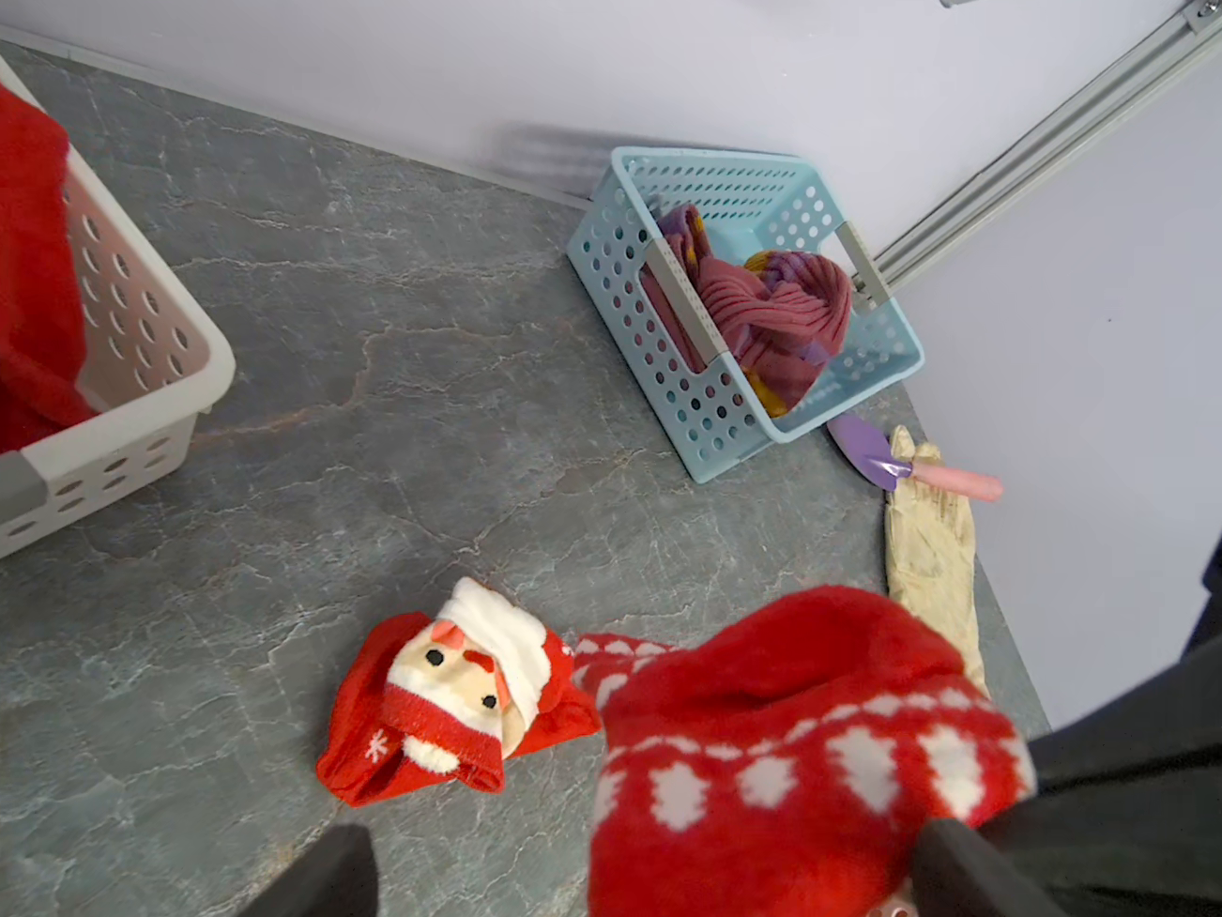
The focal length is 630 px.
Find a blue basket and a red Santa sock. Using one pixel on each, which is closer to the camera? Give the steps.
Blue basket: at (765, 202), depth ≈ 60.8 cm
Red Santa sock: at (458, 695), depth ≈ 26.5 cm
Comparison: 26.5 < 60.8
Answer: red Santa sock
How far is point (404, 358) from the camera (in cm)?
35.1
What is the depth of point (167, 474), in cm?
26.3
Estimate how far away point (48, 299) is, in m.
0.199
